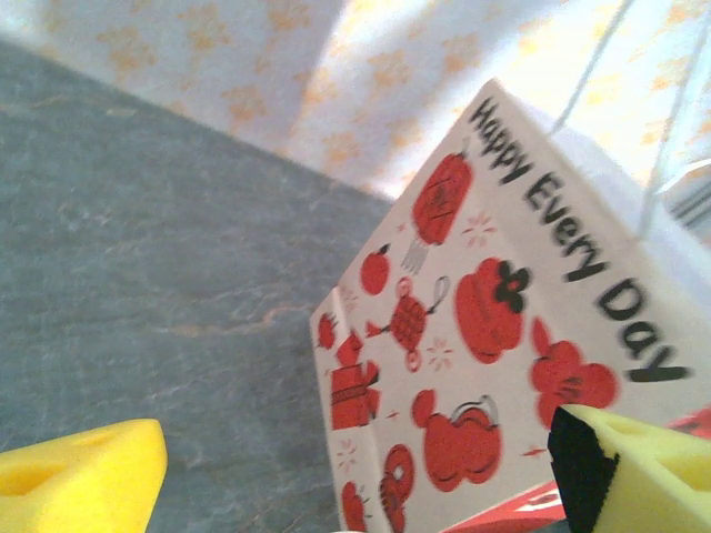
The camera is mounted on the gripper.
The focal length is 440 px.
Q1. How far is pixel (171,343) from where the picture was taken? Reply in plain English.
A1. Maybe 33.1 cm.

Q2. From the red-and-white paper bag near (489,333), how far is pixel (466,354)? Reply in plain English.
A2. About 2.1 cm apart.

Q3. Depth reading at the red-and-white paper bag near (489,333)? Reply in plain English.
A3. The red-and-white paper bag near (489,333) sits about 23.3 cm away.

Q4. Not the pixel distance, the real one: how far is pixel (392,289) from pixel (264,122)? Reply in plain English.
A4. Just about 36.6 cm.

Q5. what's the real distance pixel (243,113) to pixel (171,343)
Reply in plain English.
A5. Close to 35.1 cm.

